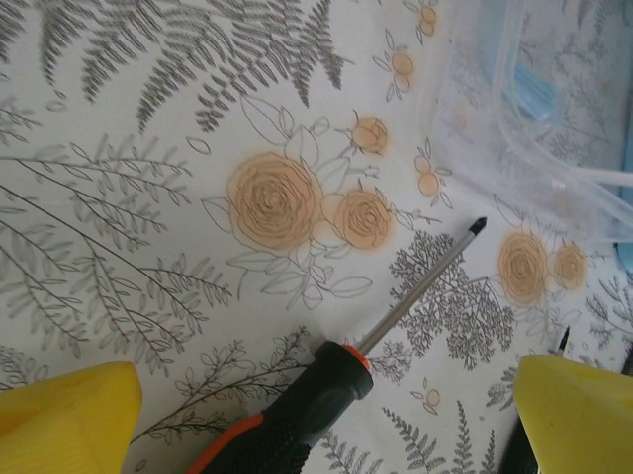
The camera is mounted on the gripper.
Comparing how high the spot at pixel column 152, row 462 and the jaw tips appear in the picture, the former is lower.
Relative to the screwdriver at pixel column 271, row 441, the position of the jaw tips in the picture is higher.
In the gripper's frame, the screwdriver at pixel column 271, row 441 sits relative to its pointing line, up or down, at 0.04 metres down.
